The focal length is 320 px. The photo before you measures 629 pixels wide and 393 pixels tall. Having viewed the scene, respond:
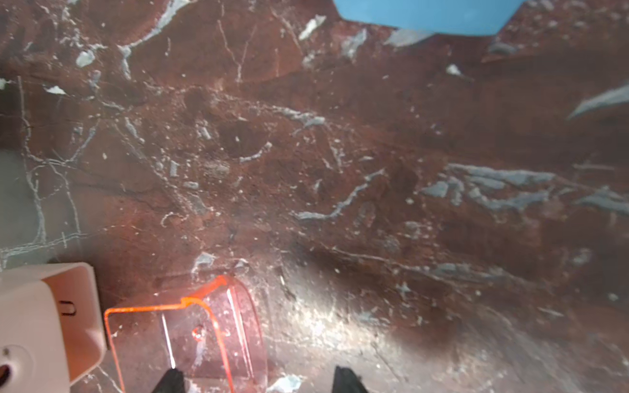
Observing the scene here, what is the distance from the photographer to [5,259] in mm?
182

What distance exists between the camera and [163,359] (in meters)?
0.159

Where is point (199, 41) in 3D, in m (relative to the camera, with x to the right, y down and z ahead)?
(-0.050, -0.063, 0.135)

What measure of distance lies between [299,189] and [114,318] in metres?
0.128

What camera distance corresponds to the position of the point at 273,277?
0.458 feet

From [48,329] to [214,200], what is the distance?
9.1 cm

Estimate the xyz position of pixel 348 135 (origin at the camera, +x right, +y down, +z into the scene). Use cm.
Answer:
(1.2, -2.1, 12.6)

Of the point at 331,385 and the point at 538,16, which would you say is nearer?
the point at 538,16

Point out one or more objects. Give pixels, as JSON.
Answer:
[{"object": "clear tray", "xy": [198, 354]}]

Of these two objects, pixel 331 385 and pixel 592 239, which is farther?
pixel 331 385

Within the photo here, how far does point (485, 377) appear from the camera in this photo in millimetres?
126

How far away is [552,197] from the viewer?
0.116 m

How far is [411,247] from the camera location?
4.96 inches

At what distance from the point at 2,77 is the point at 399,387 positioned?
260 millimetres

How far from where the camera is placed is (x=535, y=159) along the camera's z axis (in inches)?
4.54

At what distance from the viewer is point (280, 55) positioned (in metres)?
0.128

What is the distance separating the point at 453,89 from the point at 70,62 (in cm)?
18.0
